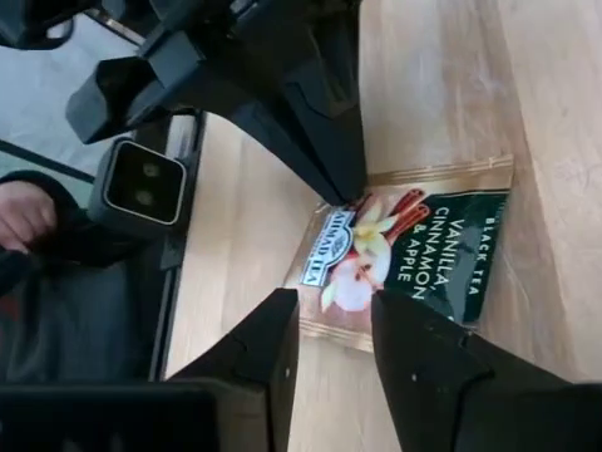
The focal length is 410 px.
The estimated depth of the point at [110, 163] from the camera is 24.3 centimetres.
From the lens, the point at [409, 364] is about 8.0 centimetres away.
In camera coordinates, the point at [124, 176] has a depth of 24.5 centimetres.
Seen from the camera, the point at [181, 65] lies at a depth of 14.4 centimetres.
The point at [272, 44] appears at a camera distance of 14.5 centimetres.
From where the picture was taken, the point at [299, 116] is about 15.1 centimetres away.
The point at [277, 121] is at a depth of 15.0 centimetres.
